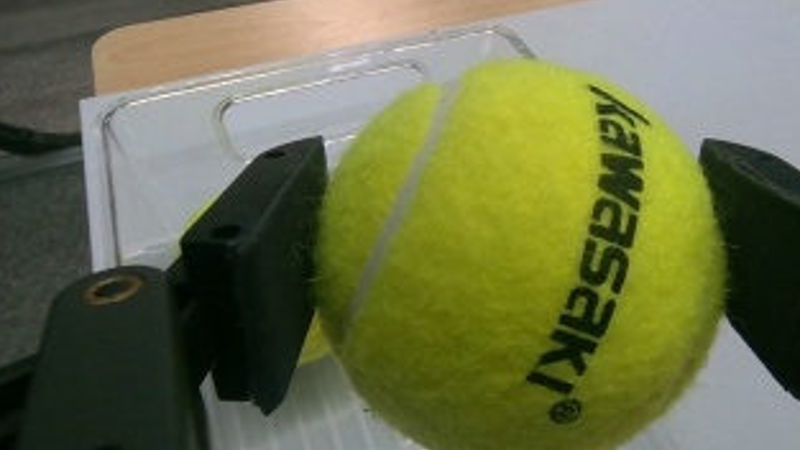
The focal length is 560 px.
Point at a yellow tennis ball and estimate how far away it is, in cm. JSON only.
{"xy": [515, 262], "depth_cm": 7.5}
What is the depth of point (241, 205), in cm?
8.3
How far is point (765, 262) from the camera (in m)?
0.09
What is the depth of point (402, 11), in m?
0.40
